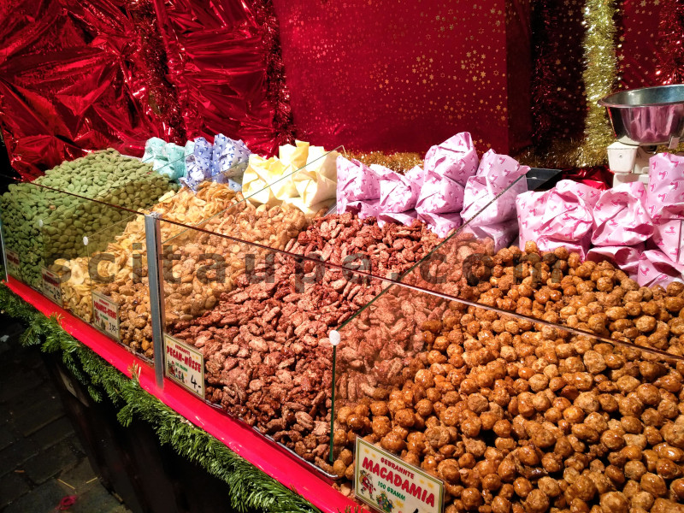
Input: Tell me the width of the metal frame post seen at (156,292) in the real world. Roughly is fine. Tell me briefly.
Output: Roughly 2 cm.
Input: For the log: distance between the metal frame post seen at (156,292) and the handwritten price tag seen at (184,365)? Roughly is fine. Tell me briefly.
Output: Roughly 13 cm in a straight line.
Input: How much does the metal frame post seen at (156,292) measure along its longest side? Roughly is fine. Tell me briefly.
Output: Estimated 29 cm.
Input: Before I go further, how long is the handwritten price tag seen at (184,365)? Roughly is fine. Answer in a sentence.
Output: My estimate is 12 cm.
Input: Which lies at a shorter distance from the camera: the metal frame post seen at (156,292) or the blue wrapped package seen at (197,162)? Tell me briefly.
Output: Closer: the metal frame post
